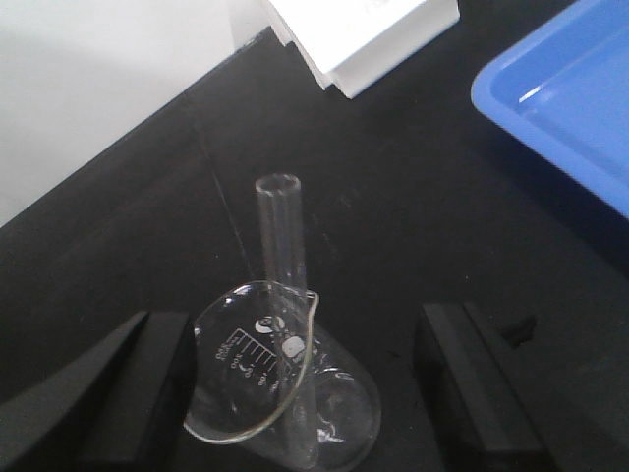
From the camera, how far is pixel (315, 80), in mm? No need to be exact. I'd estimate 533 millimeters.
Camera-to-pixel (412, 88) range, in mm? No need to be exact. About 438 millimeters from the camera.
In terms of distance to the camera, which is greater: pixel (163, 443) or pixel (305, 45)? The more distant is pixel (305, 45).
